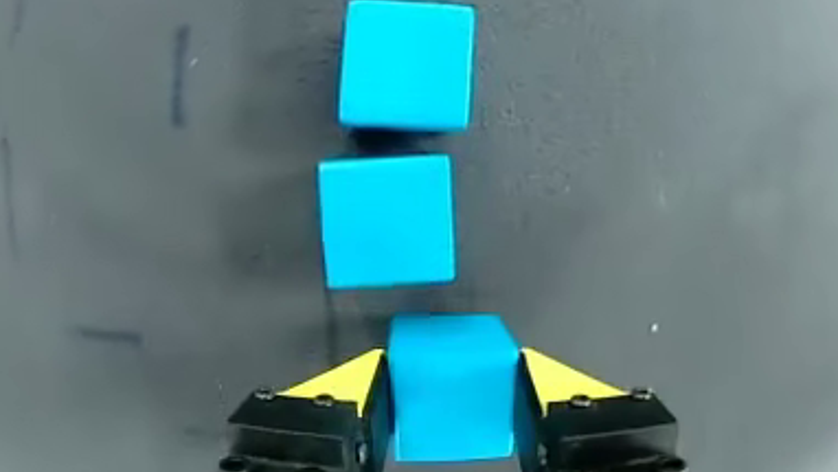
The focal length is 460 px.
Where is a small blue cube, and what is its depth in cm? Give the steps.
Location: (409, 51)
Endpoints: (343, 62), (470, 70)
Span in pixels = √((470 − 343)² + (70 − 62)²) = 127 px
True span ≈ 3.0 cm
Depth = focal length × true span / span in pixels = 460 × 3.0 / 127 = 10.9 cm
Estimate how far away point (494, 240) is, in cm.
13.9
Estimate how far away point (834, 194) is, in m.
0.161
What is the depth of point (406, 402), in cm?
10.0
